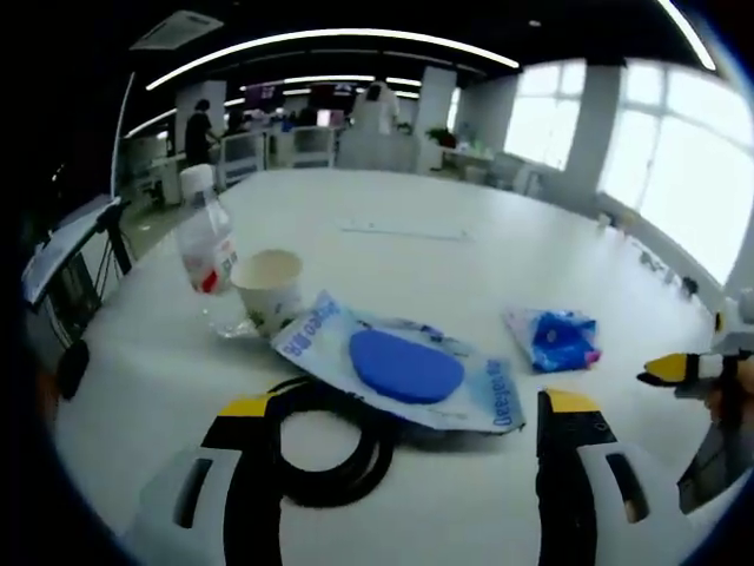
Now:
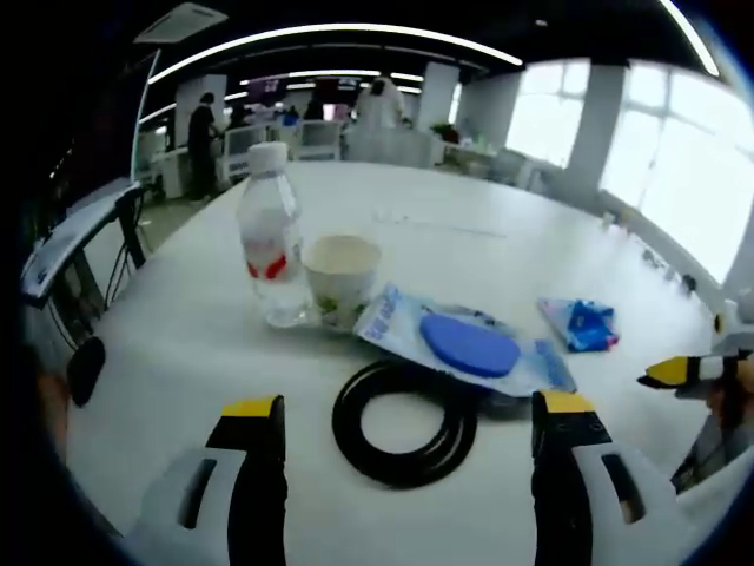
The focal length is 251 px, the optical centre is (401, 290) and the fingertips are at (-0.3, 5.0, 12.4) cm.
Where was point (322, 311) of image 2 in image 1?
[254, 324]
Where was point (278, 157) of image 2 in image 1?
[203, 179]
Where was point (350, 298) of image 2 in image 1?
[272, 313]
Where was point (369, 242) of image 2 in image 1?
[297, 255]
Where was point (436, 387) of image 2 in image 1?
[351, 409]
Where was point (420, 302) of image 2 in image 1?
[356, 316]
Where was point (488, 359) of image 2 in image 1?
[419, 382]
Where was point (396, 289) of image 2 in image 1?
[331, 302]
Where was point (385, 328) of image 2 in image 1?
[307, 344]
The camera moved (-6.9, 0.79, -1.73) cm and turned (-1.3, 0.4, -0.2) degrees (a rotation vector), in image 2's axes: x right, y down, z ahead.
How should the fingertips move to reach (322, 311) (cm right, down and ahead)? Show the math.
In image 1: (254, 324)
Lens distortion: too large to triangulate
Estimated depth ≈ 22.7 cm
Right of the camera ≈ -7.5 cm
Down from the camera ≈ 2.0 cm
Offset = (right, down, depth) - fingertips = (-7.5, 2.0, 22.7) - (-0.3, 5.0, 12.4) = (-7.2, -3.0, 10.3) cm
Between the fingers? no
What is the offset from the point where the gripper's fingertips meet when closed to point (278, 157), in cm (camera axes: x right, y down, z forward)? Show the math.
In image 1: (203, 179)
Lens distortion: too large to triangulate
Estimated depth ≈ 15.4 cm
Right of the camera ≈ -9.4 cm
Down from the camera ≈ -10.1 cm
Offset = (right, down, depth) - fingertips = (-9.4, -10.1, 15.4) - (-0.3, 5.0, 12.4) = (-9.1, -15.1, 3.0) cm
Between the fingers? no
